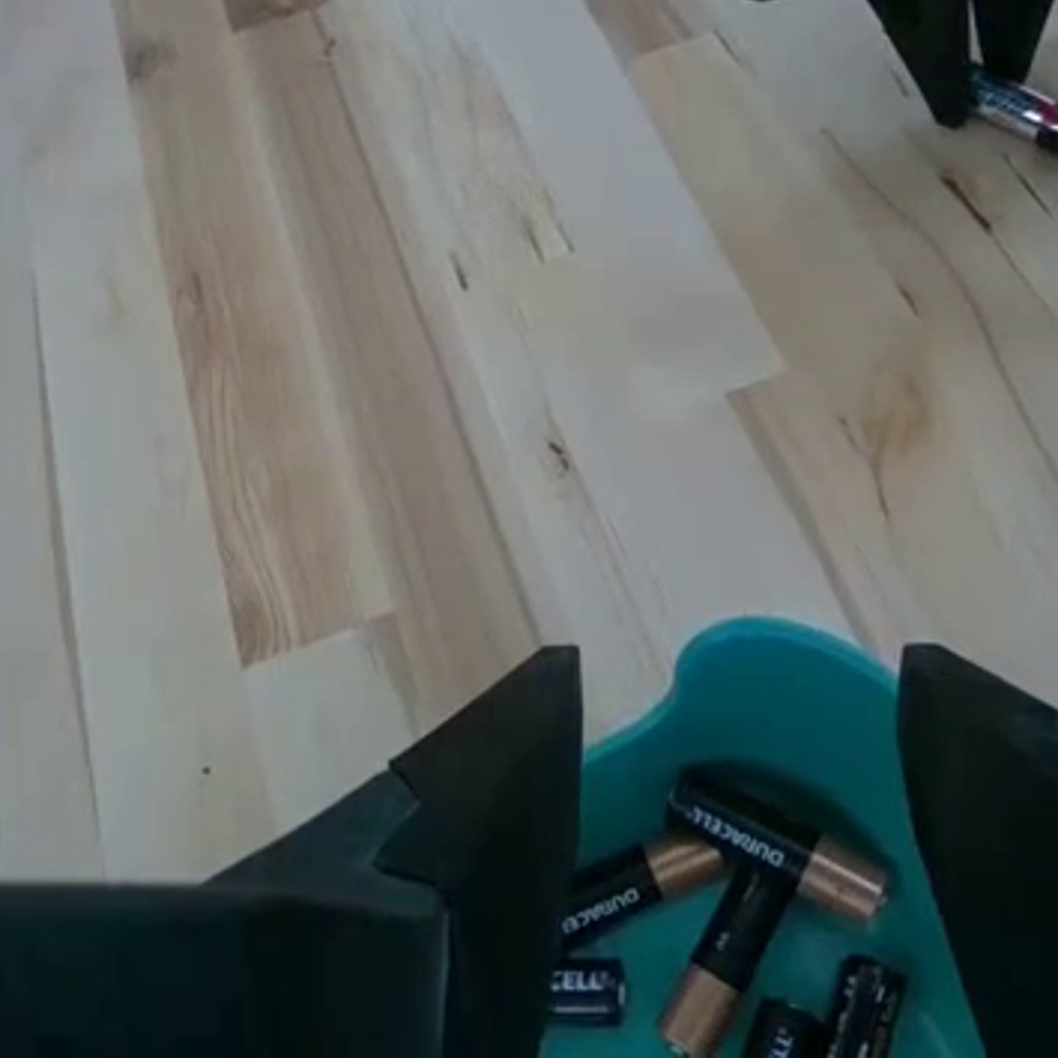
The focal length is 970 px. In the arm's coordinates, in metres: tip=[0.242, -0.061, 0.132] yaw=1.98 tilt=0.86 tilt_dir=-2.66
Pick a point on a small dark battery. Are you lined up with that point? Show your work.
Small dark battery: pixel (584, 981)
Spot straight below the gripper: (737, 867)
Gap right in the picture ≈ -0.035 m
Gap up in the picture ≈ -0.022 m
Picture right, in the arm's axes = (cos(yaw), sin(yaw)) = (cos(1.98), sin(1.98)) = (-0.398, 0.917)
Picture up, in the arm's axes = (-sin(yaw), cos(yaw)) = (-0.917, -0.398)
Move = gap right × picture right + gap up × picture up = -0.035 × (-0.398, 0.917) + (-0.022) × (-0.917, -0.398) = (0.034, -0.023) m
New position = tip + move = (0.242, -0.061) + (0.034, -0.023) = (0.276, -0.084) m
Length of the move = √(0.034² + (-0.023)²) = 0.041 m
Lined up (within 0.02 m)? 0.041 ≥ 0.02, so no
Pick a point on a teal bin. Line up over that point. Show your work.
Teal bin: pixel (778, 703)
Spot straight below the gripper: (737, 867)
Gap right in the picture ≈ 0.010 m
Gap up in the picture ≈ 0.025 m
Picture right, in the arm's axes = (cos(yaw), sin(yaw)) = (cos(1.98), sin(1.98)) = (-0.398, 0.917)
Picture up, in the arm's axes = (-sin(yaw), cos(yaw)) = (-0.917, -0.398)
Move = gap right × picture right + gap up × picture up = 0.010 × (-0.398, 0.917) + 0.025 × (-0.917, -0.398) = (-0.027, -0.001) m
New position = tip + move = (0.242, -0.061) + (-0.027, -0.001) = (0.215, -0.062) m
Length of the move = √((-0.027)² + (-0.001)²) = 0.027 m
Lined up already (within 0.02 m)? 0.027 ≥ 0.02, so no
